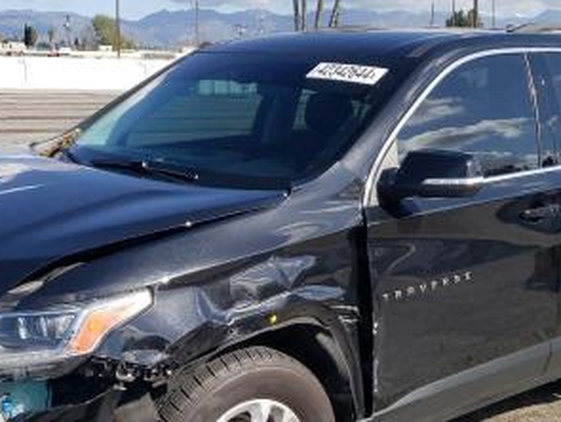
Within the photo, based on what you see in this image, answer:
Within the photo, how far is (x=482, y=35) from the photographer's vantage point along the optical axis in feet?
14.1

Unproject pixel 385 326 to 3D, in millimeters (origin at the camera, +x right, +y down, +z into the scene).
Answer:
(374, 411, 3587)

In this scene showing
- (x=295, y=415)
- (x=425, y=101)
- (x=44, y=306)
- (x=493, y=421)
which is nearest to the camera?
(x=44, y=306)

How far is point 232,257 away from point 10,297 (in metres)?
0.69

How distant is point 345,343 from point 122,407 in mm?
929

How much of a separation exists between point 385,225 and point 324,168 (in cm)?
29

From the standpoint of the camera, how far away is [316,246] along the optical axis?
337 centimetres

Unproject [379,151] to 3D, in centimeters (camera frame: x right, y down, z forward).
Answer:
(36, -21, 368)

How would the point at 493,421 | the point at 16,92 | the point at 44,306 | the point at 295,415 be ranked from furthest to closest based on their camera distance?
the point at 16,92 > the point at 493,421 > the point at 295,415 > the point at 44,306

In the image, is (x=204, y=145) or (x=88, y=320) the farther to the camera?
(x=204, y=145)

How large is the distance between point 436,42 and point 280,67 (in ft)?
2.17

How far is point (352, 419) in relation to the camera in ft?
11.7

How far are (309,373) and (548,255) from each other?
1.42 m

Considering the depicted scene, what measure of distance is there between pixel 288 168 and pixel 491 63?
1.12 m

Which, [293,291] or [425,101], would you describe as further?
[425,101]

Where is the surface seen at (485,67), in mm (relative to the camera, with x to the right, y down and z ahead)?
(840, -583, 4197)

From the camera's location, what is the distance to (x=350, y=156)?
362 cm

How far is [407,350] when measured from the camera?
3.70 m

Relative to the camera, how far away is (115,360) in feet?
9.14

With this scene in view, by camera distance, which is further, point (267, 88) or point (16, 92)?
point (16, 92)

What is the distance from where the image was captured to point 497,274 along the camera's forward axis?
4017 millimetres

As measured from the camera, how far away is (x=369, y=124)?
3741 mm

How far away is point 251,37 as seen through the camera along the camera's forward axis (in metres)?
4.91
